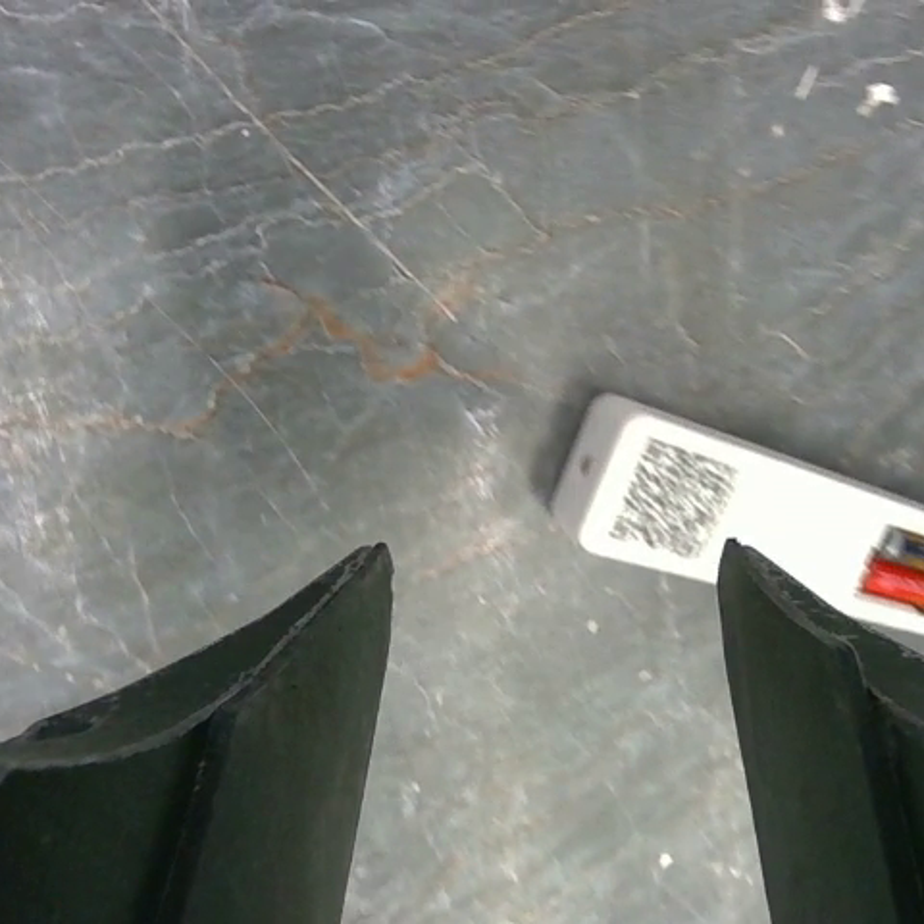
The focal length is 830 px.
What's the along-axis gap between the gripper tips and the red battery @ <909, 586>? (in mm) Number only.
46
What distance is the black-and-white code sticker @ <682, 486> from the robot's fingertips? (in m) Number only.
0.058
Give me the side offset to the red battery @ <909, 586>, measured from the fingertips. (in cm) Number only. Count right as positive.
10.2
